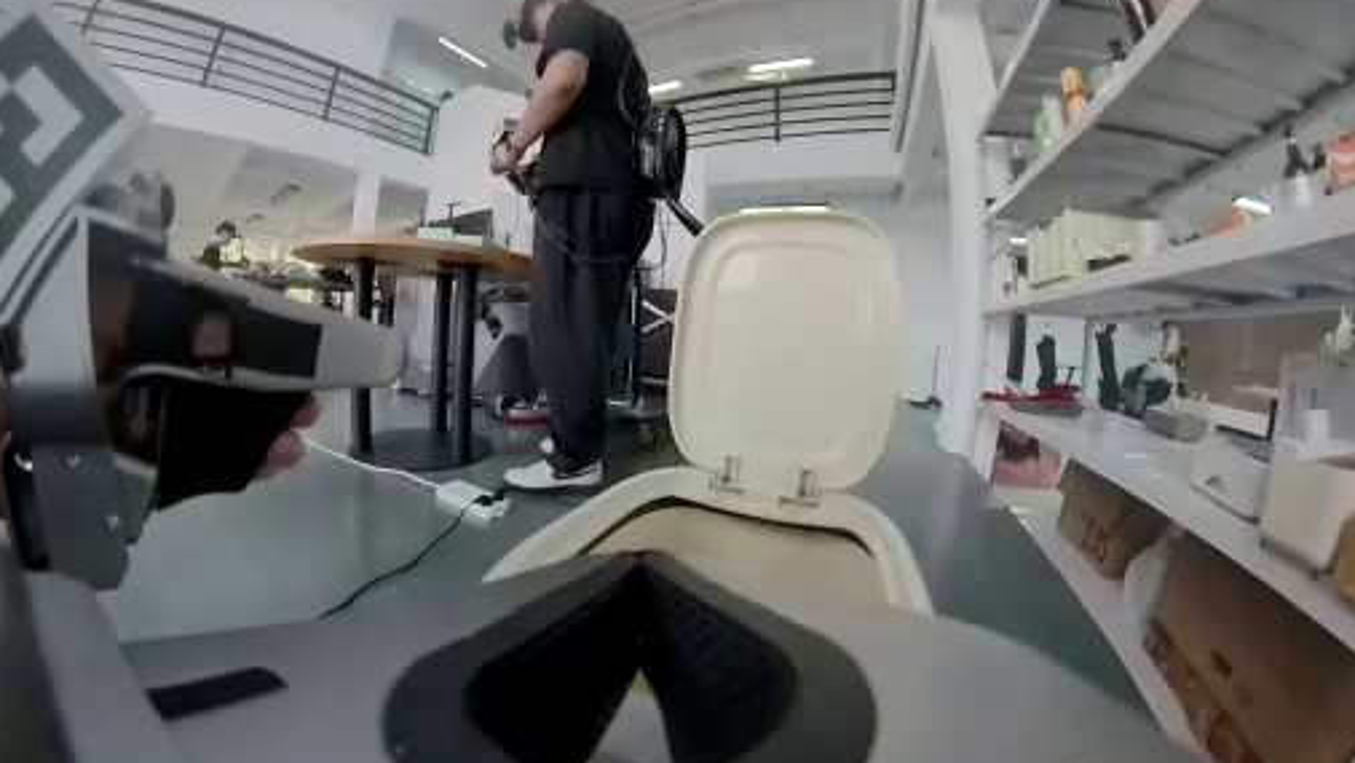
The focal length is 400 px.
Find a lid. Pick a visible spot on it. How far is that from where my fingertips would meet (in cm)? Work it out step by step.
Where the fingertips would meet: at (608, 552), depth ≈ 10.7 cm
Lid: at (783, 341), depth ≈ 33.2 cm
Forward = object depth − fingertip depth = 33.2 − 10.7 = 22.5 cm
Right of the fingertips ≈ 13.4 cm
Down from the fingertips ≈ -7.1 cm
Straight-line distance = √(forward² + right² + down²) = √(22.5² + 13.4² + (-7.1)²) = 27.1 cm
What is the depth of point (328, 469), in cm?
113.8
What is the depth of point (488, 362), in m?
2.04
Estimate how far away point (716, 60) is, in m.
5.85
